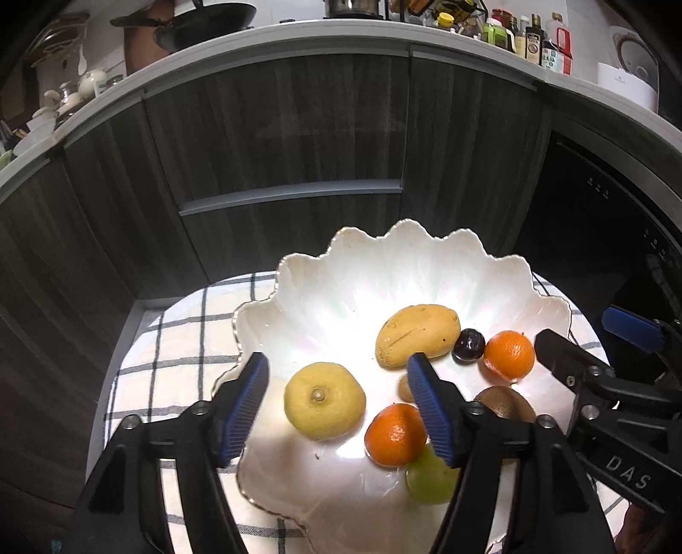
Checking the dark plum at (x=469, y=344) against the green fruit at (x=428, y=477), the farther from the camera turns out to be the dark plum.
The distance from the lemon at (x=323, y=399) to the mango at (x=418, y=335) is 9.7 centimeters.
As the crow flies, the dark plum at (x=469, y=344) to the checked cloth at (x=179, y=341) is 29.0 centimeters.
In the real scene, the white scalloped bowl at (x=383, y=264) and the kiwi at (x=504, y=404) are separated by 16.9 centimeters, point to point.
